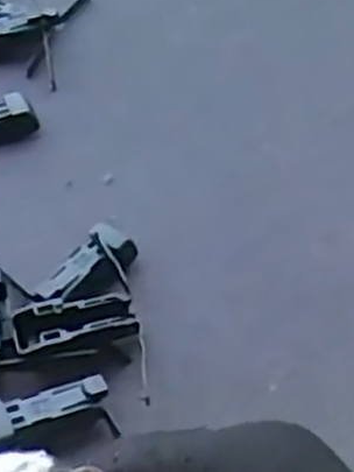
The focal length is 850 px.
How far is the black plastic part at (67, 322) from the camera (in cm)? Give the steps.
Edge pixels: (14, 338), (129, 296)
Physical size ≈ 4.9 cm
Size in pixels = √((129 − 14)² + (338 − 296)²) = 122 px
Distance from the camera = focal length × physical size / size in pixels = 850 × 4.9 / 122 = 34.1 cm
